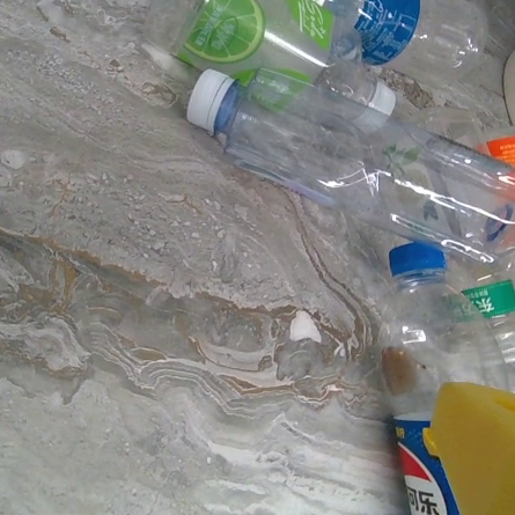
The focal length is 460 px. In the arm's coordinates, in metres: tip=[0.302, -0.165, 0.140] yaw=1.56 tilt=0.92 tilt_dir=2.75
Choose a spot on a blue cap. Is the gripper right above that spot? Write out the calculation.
Blue cap: pixel (412, 257)
Spot straight below the gripper: (85, 415)
Gap right in the image: about 0.171 m
Gap up in the image: about 0.086 m
Image right, in the arm's axes = (cos(yaw), sin(yaw)) = (cos(1.56), sin(1.56)) = (0.011, 1.000)
Image up, in the arm's axes = (-sin(yaw), cos(yaw)) = (-1.000, 0.011)
Move = gap right * image right + gap up * image up = 0.171 * (0.011, 1.000) + 0.086 * (-1.000, 0.011) = (-0.084, 0.172) m
Target = tip + move = (0.302, -0.165) + (-0.084, 0.172) = (0.218, 0.007) m
Distance to move = sqrt((-0.084)^2 + 0.172^2) = 0.191 m
Lined up (within 0.02 m)? 0.191 >= 0.02, so no
